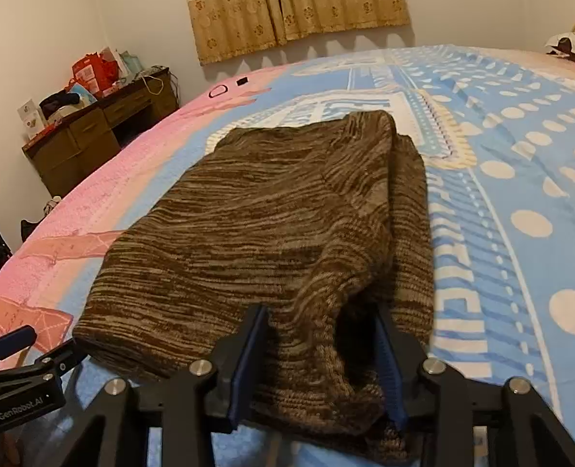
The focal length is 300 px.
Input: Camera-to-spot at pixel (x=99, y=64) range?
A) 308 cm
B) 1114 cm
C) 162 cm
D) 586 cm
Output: C)
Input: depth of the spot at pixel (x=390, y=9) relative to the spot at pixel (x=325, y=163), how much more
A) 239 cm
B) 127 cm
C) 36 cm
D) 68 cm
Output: B)
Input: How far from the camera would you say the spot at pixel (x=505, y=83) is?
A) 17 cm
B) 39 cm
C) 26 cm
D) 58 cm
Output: B)
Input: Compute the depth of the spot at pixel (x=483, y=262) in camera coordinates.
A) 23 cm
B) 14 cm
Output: B)
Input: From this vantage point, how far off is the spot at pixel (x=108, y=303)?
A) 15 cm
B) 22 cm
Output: A)
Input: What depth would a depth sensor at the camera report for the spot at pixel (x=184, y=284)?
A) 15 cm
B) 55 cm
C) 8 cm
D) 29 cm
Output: A)
